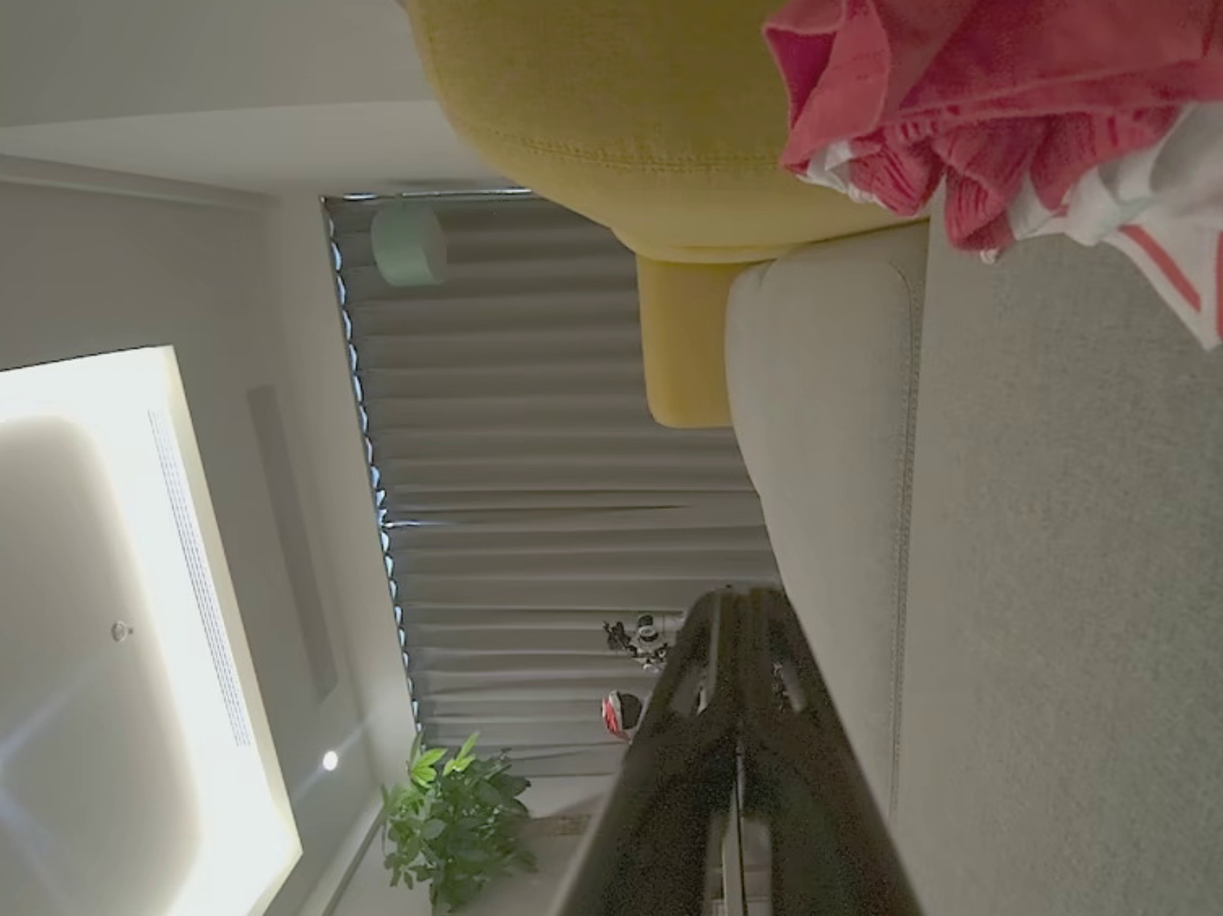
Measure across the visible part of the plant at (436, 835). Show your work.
Actual span ≈ 69.8 cm
Edge pixels: (391, 871), (515, 774)
Apparent span = √((515 − 391)² + (871 − 774)²) = 157 px
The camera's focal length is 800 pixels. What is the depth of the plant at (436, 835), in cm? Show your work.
Distance from the camera = focal length × actual span ÷ apparent span = 800 × 69.8 ÷ 157 = 355.7 cm
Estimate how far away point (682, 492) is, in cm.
398.9
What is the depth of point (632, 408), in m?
3.85
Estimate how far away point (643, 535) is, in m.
4.05
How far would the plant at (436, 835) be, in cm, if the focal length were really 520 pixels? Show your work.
Distance from the camera = focal length × actual span ÷ apparent span = 520 × 69.8 ÷ 157 = 231.2 cm
